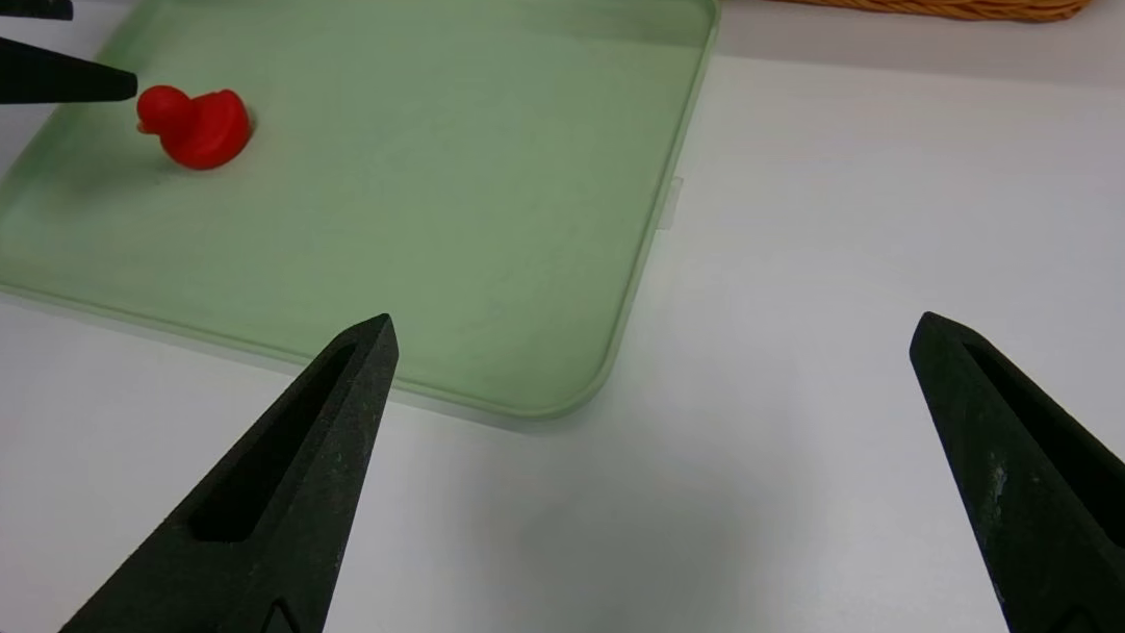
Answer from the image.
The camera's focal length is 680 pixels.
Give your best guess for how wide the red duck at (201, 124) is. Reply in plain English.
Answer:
1.5in, roughly.
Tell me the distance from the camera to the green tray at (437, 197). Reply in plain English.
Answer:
The camera is 13.5in from the green tray at (437, 197).
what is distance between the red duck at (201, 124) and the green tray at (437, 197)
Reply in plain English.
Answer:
They're about 5.6in apart.
